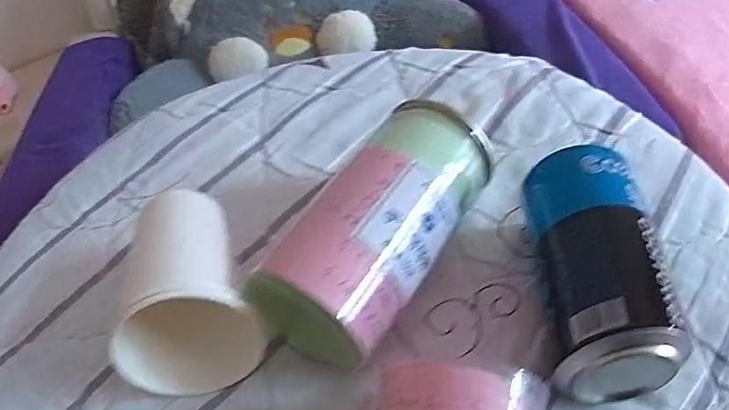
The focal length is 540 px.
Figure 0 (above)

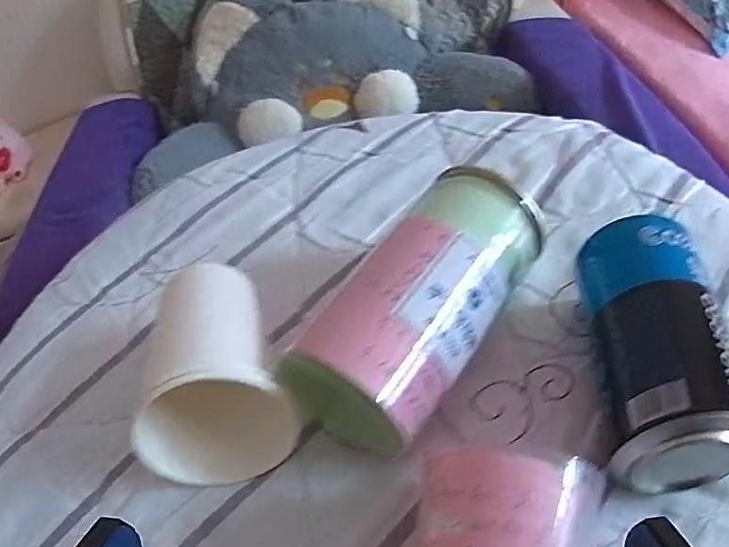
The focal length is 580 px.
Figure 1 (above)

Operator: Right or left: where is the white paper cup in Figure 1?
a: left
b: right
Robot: a
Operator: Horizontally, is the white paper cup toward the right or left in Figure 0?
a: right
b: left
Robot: b
